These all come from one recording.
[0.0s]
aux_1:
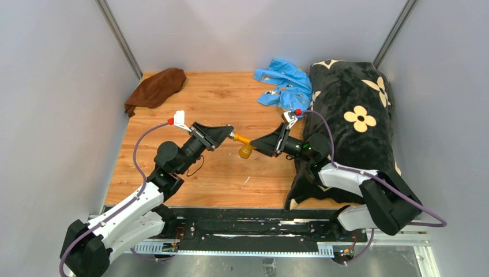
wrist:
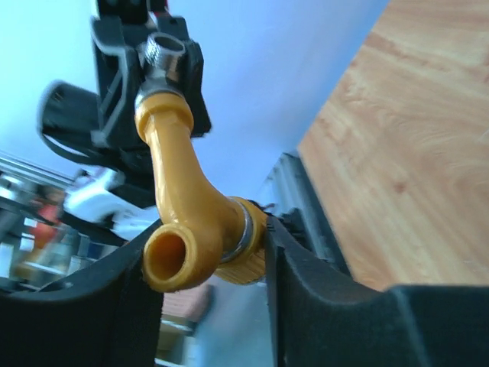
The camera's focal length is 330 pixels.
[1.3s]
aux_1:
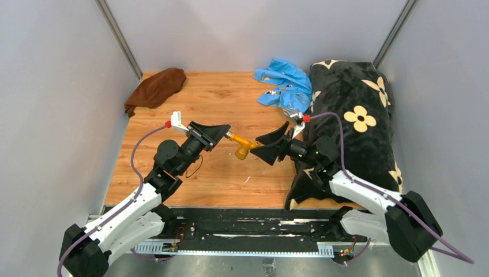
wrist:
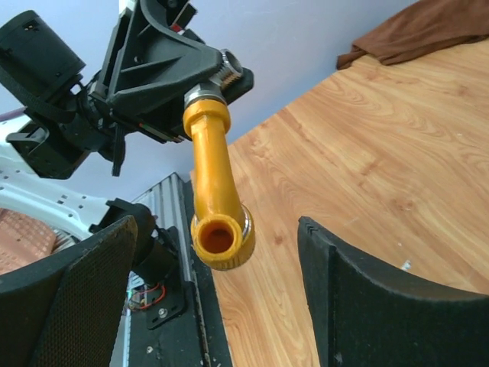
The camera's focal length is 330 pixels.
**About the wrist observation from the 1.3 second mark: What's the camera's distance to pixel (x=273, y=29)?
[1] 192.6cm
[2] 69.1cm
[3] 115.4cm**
2

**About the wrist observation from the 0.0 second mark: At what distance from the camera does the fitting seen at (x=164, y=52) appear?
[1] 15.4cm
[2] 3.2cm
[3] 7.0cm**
1

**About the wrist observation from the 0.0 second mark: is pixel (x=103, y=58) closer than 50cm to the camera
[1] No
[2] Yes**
2

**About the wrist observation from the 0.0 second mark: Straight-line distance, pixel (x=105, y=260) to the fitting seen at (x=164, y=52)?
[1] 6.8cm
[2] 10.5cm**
2

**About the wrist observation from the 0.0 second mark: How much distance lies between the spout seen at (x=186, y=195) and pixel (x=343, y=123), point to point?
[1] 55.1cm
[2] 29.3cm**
1

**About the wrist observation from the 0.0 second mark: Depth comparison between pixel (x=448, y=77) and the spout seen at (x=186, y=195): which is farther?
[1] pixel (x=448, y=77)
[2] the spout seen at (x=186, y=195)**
1

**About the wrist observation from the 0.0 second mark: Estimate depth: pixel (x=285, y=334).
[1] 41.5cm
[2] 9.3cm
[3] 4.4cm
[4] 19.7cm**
2

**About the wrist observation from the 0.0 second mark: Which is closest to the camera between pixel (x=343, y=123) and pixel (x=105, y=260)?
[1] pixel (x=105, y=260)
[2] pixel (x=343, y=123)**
1

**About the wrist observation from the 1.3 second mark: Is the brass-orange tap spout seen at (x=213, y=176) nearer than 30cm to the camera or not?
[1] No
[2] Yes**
2

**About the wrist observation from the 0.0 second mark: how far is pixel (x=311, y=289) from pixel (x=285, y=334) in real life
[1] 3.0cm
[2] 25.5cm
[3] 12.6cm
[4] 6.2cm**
1

